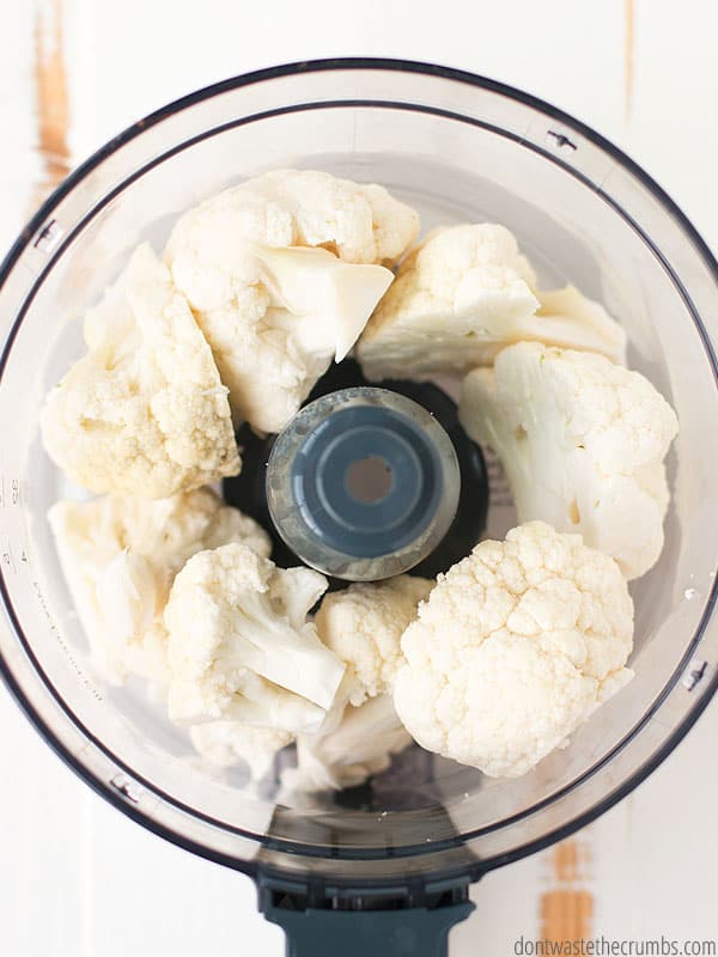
| the spot at pixel <360, 811> depth value | 42.0 cm. |
| the blue plastic cap located at <363, 483> distance to camera | 38.4 cm. |
| farther from viewpoint the spot at pixel <491, 676> vs the spot at pixel <563, 193> | The spot at pixel <563, 193>. |
